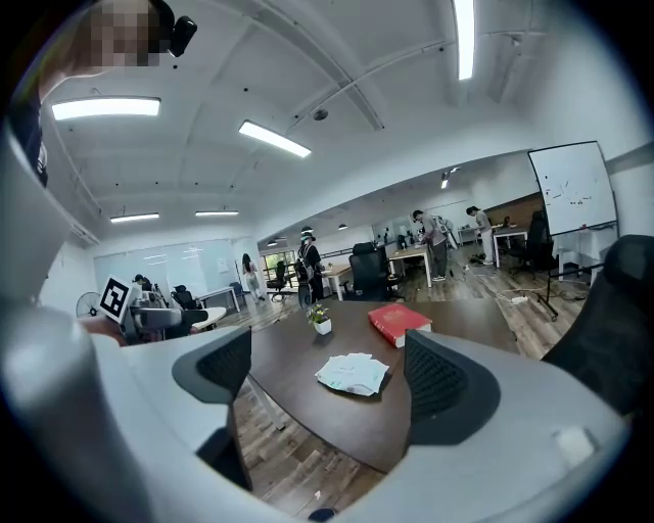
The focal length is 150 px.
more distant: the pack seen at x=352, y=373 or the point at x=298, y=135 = point at x=298, y=135
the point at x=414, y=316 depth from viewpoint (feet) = 2.0
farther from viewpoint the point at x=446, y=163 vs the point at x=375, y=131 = point at x=375, y=131
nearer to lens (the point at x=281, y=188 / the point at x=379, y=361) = point at x=379, y=361
